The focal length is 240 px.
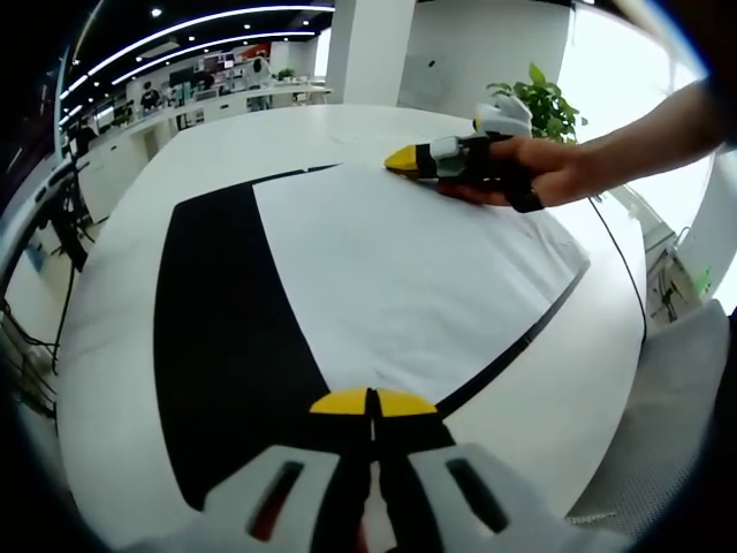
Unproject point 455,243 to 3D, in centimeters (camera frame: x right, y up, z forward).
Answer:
(7.7, 3.0, 21.2)

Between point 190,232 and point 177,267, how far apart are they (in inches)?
2.05

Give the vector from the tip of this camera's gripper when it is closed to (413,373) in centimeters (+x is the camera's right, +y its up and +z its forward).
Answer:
(2.1, 0.3, 1.4)

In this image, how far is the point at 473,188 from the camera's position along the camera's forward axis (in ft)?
0.789

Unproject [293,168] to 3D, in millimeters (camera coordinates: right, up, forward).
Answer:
(-109, 150, 303)

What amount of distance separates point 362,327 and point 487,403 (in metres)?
0.094

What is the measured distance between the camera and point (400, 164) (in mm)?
267

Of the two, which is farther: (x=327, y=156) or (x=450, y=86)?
(x=450, y=86)

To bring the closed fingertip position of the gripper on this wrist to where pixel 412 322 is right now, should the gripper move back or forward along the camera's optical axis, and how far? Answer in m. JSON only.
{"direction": "forward", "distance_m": 0.037}

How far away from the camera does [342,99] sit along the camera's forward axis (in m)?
2.167

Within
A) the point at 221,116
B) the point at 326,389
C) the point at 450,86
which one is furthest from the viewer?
the point at 450,86

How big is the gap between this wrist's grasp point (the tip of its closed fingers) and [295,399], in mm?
45

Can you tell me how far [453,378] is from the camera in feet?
0.424

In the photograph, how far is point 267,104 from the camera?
3.307 m

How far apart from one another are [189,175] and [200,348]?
326 mm

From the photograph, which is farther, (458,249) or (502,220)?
(502,220)

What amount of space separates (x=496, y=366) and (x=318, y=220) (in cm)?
19.1

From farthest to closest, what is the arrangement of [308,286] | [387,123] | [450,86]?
1. [450,86]
2. [387,123]
3. [308,286]

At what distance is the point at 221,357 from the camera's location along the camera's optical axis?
121 mm

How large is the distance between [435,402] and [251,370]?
10.6cm

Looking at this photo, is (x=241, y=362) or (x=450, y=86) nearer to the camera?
(x=241, y=362)

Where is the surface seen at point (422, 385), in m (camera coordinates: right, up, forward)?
(0.029, -0.062, 0.125)

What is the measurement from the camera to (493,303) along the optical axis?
16.8cm

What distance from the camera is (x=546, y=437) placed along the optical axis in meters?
0.102

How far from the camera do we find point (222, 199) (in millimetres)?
237

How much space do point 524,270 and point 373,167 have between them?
9.03 inches

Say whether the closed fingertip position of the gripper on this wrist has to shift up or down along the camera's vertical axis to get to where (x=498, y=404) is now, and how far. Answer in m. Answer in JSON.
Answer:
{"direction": "down", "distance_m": 0.022}
